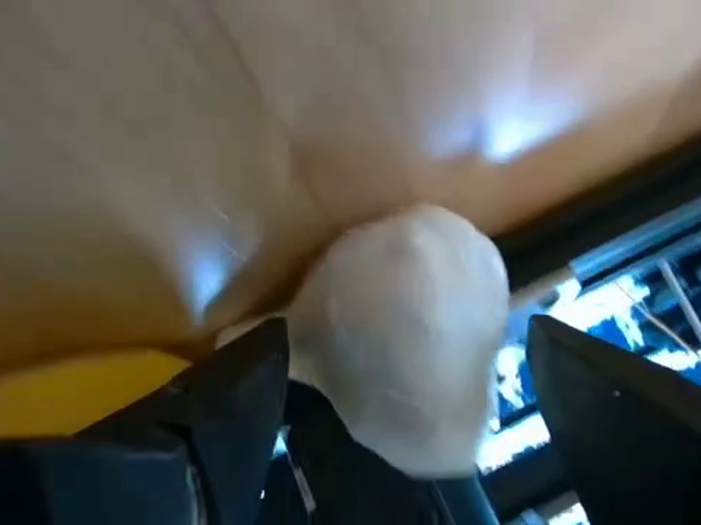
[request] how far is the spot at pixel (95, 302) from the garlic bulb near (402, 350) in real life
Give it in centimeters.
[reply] Approximately 6.1cm.
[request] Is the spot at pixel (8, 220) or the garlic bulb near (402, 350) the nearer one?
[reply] It's the spot at pixel (8, 220).
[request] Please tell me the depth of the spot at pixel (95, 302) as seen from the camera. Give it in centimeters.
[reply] It's 9.2cm away.
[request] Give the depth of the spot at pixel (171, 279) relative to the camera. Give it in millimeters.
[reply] Roughly 96mm from the viewpoint.
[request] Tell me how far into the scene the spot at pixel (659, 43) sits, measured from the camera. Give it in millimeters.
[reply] 98mm.
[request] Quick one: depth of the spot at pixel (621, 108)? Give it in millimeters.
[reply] It's roughly 114mm from the lens.
